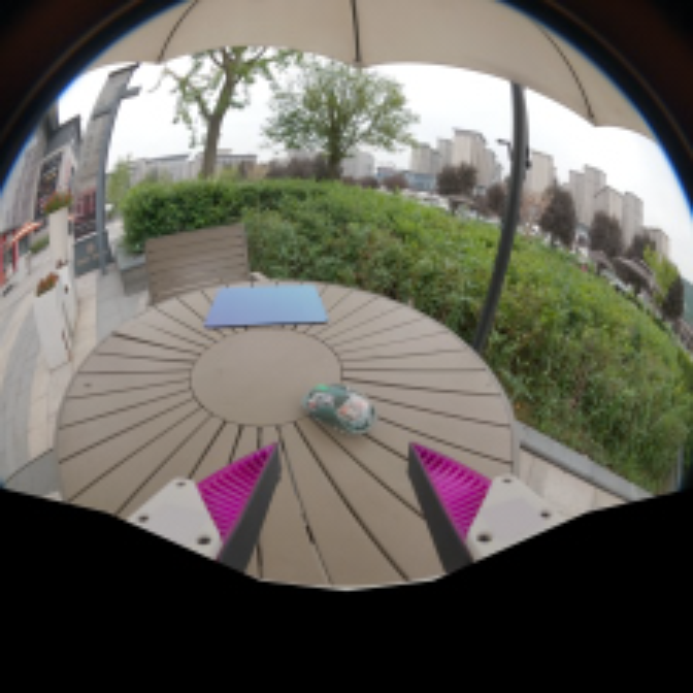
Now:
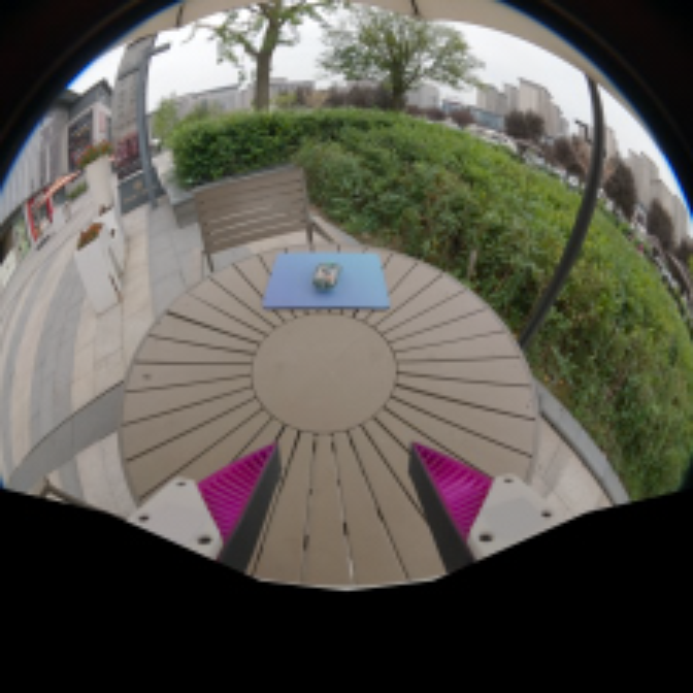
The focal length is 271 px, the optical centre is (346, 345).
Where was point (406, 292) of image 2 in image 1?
[344, 310]
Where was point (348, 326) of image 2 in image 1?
[288, 337]
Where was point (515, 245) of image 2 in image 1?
[449, 286]
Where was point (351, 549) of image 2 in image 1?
[319, 554]
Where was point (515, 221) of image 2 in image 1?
[446, 262]
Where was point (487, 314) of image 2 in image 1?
[426, 321]
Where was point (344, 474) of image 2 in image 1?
[297, 466]
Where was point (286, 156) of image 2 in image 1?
[227, 227]
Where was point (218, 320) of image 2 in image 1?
[160, 338]
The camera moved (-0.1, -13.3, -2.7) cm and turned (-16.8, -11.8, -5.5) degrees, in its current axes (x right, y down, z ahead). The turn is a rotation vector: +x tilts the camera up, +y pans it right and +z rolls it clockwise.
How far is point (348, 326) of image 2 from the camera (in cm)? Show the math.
Match in image 1: (288, 337)
Lens distortion: small
With the camera's turn undone = (288, 337) rotated by (16.8, 11.8, 5.5) degrees = (348, 252)
Parallax in y = 252 − 326 = -74 px
Pixels from centre = 252 − 345 = -93 px
Depth = (focal length × move down − pixels from centre × move ahead) ÷ parallax = (271 × (-13.3) − (-93) × (-2.7)) ÷ (-74) = (-3604.3 − 251.1) ÷ (-74) = -3855.4 ÷ (-74) = 52.1 cm
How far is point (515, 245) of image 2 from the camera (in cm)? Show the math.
Match in image 1: (449, 286)
Lens distortion: too large to triangulate
Estimated depth ≈ 131.4 cm
